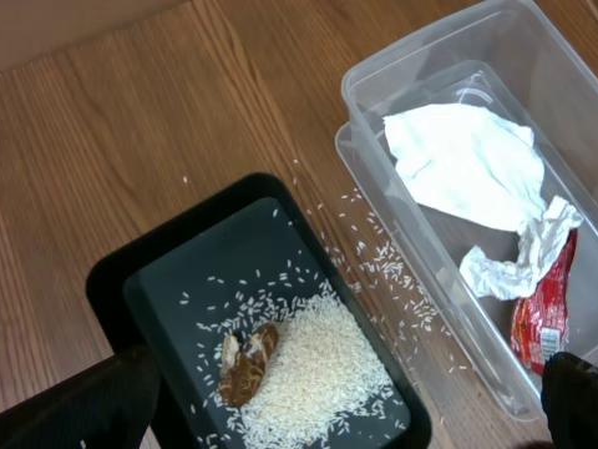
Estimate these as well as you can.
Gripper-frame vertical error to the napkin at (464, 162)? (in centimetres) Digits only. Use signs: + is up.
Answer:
-4.5
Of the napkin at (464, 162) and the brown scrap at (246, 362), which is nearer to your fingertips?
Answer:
brown scrap
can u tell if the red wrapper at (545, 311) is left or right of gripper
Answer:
right
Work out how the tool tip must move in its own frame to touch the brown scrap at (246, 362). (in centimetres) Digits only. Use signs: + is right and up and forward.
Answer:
-9.0, -18.1, 18.5
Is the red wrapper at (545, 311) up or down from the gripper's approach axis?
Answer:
down
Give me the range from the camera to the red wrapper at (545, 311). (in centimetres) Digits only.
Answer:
36.0
